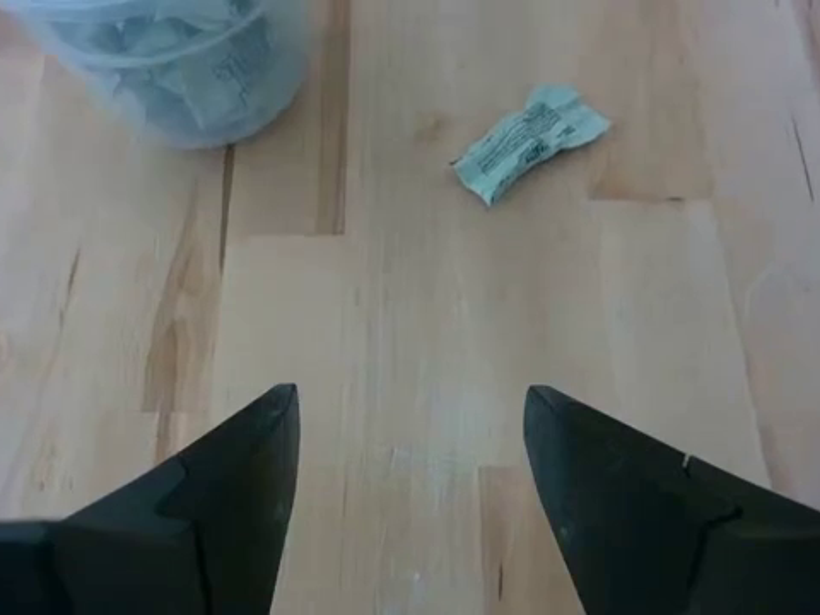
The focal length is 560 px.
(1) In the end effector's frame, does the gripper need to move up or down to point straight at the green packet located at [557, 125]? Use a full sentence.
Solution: For pointing at the green packet located at [557, 125], the required vertical shift in gripper coordinates is up.
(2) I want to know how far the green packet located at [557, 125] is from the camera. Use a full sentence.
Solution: From the lens, the green packet located at [557, 125] is about 0.205 m away.
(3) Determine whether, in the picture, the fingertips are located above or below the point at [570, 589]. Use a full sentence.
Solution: The fingertips appear above the point at [570, 589] in the picture.
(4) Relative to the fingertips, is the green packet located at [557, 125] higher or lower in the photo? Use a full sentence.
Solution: The green packet located at [557, 125] is higher in the photo.
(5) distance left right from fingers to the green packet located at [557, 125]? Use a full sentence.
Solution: The side offset from the fingertips to the green packet located at [557, 125] works out to 0.062 m to the right.
